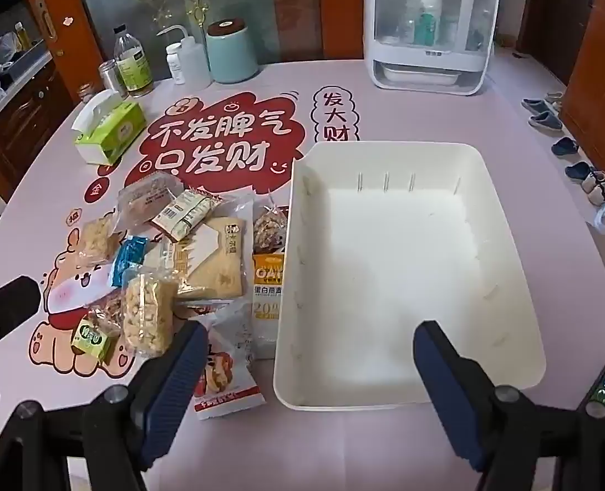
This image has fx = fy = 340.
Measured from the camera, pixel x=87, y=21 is 59.8 centimetres away.
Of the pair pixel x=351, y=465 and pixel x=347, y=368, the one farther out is pixel x=347, y=368.
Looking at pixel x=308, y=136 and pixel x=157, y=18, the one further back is pixel x=157, y=18.
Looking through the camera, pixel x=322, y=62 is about 71.8 centimetres away.
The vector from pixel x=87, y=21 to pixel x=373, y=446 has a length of 104.4 centimetres.
